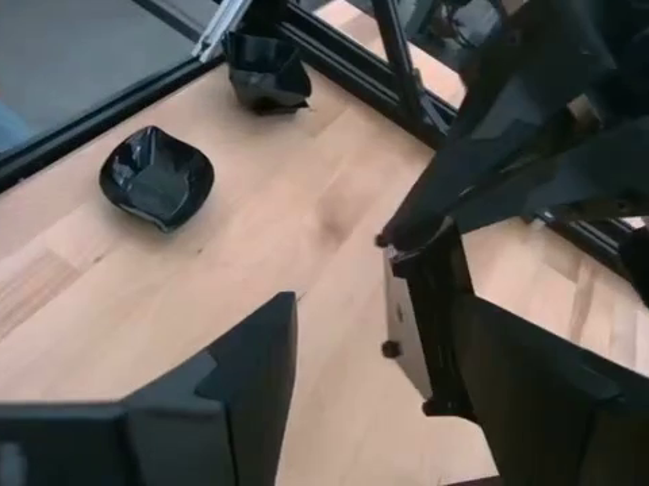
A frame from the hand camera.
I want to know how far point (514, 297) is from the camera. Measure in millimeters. 453 millimeters.
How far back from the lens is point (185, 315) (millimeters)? About 334 millimeters.
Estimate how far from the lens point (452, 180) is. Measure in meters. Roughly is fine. Point (452, 180) sits about 0.14 meters away.
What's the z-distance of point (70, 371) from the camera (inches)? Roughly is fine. The camera is 11 inches from point (70, 371).
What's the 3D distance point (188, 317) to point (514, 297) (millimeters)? 321 millimeters or so.
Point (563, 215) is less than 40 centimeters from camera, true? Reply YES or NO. YES.
